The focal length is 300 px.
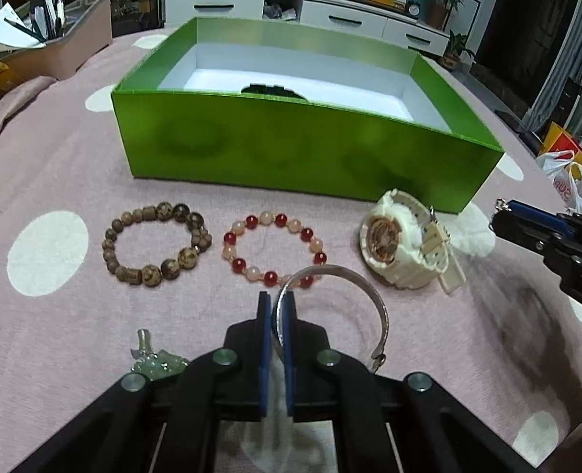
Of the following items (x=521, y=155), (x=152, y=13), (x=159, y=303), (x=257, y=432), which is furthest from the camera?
(x=152, y=13)

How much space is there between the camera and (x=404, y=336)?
159 millimetres

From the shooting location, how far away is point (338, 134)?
16.9 centimetres

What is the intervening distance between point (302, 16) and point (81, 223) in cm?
188.3

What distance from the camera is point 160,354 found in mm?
127

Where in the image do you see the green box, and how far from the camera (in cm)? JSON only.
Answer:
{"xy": [302, 151], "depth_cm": 17.9}

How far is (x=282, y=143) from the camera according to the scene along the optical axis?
17.4 cm

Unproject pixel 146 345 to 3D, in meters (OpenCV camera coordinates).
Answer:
(-0.073, 0.057, 0.131)

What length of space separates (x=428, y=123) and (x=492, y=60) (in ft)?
9.841

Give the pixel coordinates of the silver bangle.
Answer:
(350, 290)

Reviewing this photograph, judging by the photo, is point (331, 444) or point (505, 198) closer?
point (331, 444)

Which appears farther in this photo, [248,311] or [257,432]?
[248,311]

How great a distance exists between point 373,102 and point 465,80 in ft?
8.244

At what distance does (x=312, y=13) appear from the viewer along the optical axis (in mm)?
1444

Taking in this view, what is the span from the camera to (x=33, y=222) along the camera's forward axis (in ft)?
0.508

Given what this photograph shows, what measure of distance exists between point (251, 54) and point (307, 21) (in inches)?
65.07

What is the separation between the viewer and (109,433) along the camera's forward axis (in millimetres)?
46

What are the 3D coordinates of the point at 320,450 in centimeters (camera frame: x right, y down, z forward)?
(1.6, 10.5, 11.6)

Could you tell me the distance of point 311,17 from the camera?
146.4 centimetres
